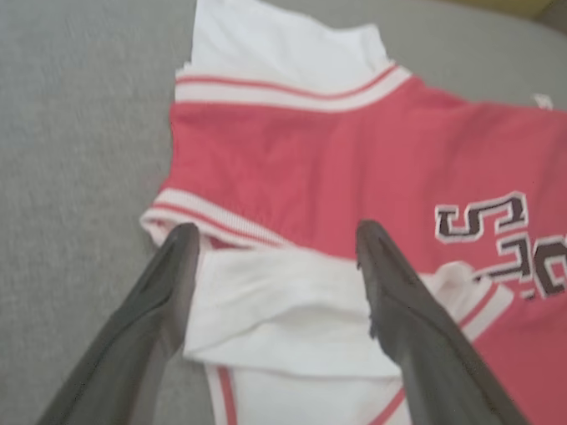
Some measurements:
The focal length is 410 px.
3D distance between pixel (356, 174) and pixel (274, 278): 0.084 m
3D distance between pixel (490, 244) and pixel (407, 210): 0.053 m
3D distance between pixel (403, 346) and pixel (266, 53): 0.210 m
